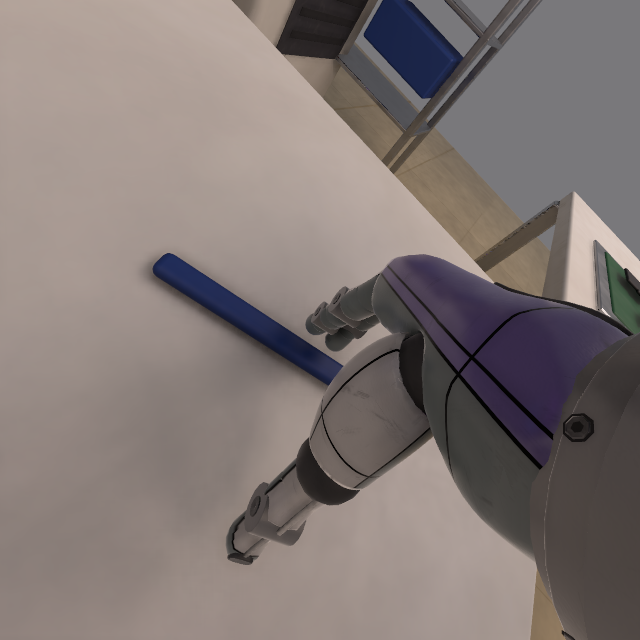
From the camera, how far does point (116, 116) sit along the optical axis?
0.257 m

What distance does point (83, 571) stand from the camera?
134mm

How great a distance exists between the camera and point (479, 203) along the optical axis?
2.950m

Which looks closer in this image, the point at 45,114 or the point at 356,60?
the point at 45,114

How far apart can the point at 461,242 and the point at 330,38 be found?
1392mm

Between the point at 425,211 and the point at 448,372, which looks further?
the point at 425,211

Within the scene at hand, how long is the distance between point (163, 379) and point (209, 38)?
1.301 feet

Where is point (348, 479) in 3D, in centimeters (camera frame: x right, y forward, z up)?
(0.8, 9.9, -4.5)

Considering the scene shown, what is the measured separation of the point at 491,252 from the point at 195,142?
130.5 centimetres

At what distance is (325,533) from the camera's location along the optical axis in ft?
0.617

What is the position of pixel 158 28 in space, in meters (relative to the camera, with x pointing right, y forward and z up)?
(-0.156, 0.344, 0.282)

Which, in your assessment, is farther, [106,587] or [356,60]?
[356,60]

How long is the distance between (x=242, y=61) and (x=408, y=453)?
46.2 centimetres

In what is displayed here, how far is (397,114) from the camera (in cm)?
178.0

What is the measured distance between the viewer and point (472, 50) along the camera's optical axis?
4.793ft

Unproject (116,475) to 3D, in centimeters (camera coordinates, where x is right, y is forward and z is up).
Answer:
(-8.8, 15.3, -6.7)

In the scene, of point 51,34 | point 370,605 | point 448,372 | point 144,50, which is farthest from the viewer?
point 144,50

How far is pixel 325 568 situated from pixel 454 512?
0.108 metres

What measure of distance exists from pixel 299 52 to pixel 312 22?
0.119m

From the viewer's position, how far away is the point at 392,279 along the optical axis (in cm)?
12.1

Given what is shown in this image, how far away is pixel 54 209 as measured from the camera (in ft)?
0.649

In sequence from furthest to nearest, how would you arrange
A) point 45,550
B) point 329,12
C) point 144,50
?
point 329,12, point 144,50, point 45,550

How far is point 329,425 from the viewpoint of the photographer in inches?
3.86
